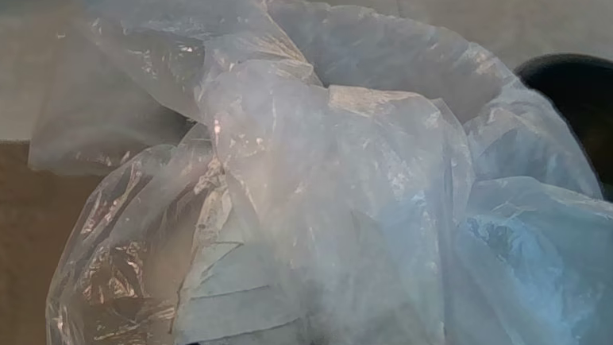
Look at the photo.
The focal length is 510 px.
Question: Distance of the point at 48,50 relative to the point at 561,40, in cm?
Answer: 106.7 centimetres

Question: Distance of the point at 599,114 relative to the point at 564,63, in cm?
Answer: 8.0 centimetres

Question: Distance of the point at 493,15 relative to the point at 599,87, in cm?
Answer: 56.1 centimetres

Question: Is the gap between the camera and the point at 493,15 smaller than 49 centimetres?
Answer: no

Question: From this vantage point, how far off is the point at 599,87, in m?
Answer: 0.641 metres

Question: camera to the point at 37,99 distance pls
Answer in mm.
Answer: 914 millimetres

